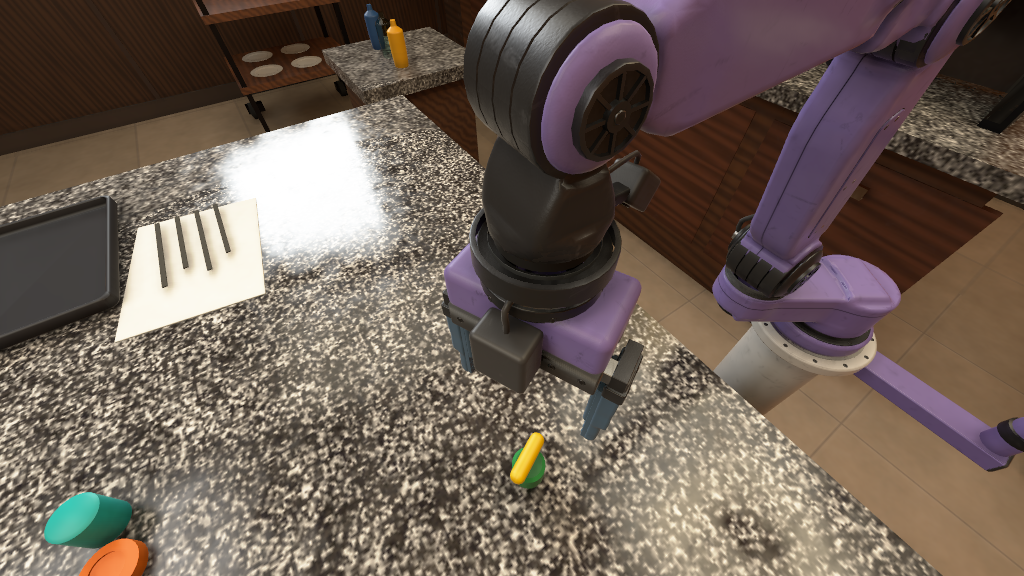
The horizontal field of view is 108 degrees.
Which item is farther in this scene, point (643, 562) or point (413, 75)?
point (413, 75)

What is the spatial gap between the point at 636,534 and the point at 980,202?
131.7 cm

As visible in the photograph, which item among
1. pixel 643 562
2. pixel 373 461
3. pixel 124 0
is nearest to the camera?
pixel 643 562

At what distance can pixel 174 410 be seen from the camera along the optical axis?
1.720ft

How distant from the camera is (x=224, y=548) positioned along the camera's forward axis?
42.3cm

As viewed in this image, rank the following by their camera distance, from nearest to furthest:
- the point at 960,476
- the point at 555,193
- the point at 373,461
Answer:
the point at 555,193 < the point at 373,461 < the point at 960,476

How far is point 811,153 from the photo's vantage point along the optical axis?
0.30 metres

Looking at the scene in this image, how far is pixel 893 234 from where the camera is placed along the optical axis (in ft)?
3.81

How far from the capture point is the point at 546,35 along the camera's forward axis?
0.10 m

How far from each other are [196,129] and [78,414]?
3.33 meters

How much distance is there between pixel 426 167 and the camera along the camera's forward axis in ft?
2.94

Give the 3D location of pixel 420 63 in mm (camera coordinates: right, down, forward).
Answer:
(-431, -1058, 1781)

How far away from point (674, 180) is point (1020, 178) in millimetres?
1003

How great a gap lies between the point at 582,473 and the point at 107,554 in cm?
53.2

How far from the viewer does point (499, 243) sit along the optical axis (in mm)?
157

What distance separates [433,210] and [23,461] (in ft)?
2.22

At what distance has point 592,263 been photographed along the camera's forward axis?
0.16 metres

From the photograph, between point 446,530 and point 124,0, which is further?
point 124,0

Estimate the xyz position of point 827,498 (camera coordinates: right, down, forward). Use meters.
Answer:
(0.376, 0.251, 0.450)

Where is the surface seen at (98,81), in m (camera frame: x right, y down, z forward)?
(-3.016, -1.506, 2.757)

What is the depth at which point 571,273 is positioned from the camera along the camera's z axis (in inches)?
6.26

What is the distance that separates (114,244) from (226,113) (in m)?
3.15

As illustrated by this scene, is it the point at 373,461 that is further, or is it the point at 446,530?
the point at 373,461
